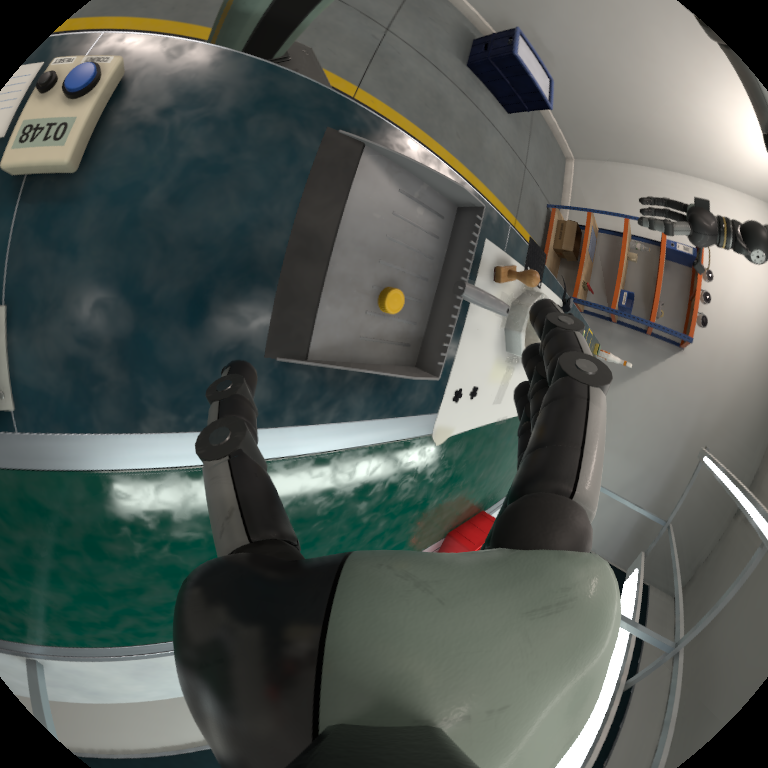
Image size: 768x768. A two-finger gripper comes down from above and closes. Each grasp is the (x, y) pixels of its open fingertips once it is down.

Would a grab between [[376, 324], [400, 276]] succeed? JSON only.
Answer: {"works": true}

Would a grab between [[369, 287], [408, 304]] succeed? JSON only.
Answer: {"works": true}

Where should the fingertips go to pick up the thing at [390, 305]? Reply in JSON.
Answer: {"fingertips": [[383, 321], [393, 278]]}

